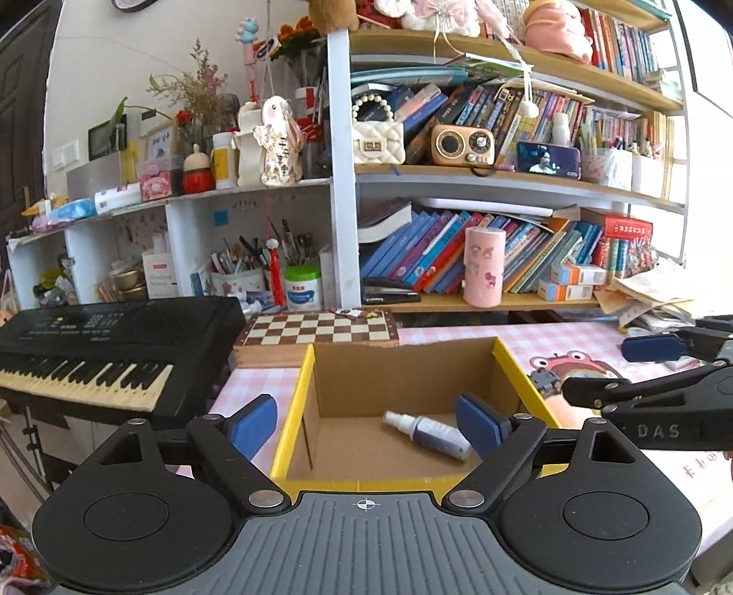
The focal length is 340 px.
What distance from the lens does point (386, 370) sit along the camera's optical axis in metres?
0.42

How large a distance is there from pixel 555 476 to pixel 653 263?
38.99 inches

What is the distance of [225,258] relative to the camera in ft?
2.68

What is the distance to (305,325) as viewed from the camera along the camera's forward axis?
619mm

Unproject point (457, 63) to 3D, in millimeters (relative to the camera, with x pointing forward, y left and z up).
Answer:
(488, -164, 464)

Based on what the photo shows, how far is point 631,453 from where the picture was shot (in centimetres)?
6.3

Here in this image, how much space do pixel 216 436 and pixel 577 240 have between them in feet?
2.92

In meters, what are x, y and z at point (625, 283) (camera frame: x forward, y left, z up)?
(0.638, -0.608, 0.075)

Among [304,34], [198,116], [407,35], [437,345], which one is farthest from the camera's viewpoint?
[198,116]

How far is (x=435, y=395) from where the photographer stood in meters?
0.43

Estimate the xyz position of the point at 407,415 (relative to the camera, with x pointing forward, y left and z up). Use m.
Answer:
(0.409, -0.048, -0.124)

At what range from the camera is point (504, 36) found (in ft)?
1.58

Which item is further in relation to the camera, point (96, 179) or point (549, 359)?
point (96, 179)

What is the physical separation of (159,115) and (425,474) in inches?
43.54

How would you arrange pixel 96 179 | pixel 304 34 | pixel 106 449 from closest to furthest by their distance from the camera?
pixel 106 449
pixel 304 34
pixel 96 179

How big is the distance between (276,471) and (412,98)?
0.68 m

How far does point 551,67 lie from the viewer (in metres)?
0.54

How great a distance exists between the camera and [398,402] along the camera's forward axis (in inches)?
17.18

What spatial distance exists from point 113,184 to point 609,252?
145.1cm

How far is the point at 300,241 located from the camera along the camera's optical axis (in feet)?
2.78

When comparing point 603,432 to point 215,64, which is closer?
point 603,432

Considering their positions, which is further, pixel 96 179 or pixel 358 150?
pixel 96 179

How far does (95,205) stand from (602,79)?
1.30 meters
